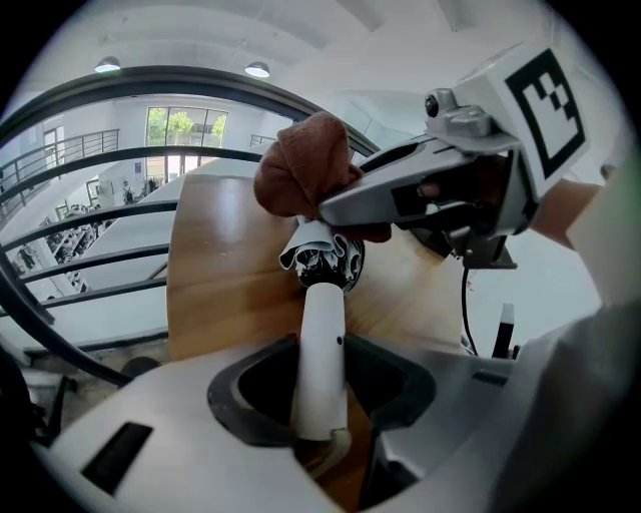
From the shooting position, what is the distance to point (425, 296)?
0.232m

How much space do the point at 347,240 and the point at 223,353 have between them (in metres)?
0.130

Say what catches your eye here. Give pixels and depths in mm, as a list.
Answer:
- white handle [324,341]: 93 mm
- bunched black-and-white canopy [324,258]: 120 mm

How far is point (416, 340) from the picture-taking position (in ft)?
0.480

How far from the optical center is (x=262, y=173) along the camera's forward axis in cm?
9.8

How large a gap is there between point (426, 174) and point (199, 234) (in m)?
0.221

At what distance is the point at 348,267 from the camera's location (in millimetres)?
124

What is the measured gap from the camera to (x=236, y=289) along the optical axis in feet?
0.407

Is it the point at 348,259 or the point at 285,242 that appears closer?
the point at 348,259

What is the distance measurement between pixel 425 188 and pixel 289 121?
616 mm

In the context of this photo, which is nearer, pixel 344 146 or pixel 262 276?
pixel 344 146

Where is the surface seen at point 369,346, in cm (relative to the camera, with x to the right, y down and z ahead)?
(2.8, 5.0, 7.7)

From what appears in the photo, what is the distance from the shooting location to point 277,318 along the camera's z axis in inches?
4.65

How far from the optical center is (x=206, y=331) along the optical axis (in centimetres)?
8.8

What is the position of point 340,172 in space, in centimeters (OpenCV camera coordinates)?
(1.4, -5.8, 9.2)

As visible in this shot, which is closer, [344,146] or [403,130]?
[344,146]

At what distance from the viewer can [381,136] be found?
3239mm

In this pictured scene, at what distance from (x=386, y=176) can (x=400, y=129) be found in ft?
15.208
